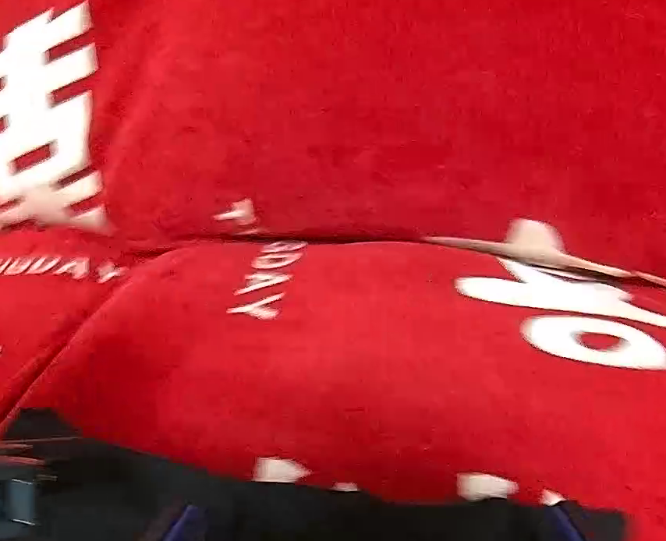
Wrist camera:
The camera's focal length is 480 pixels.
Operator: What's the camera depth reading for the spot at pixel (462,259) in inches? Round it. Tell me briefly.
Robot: 16 inches.
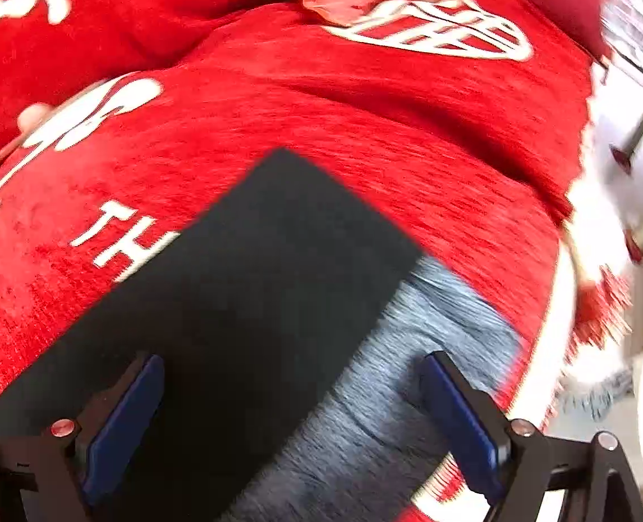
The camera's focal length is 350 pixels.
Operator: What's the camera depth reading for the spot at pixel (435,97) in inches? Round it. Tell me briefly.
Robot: 11 inches.
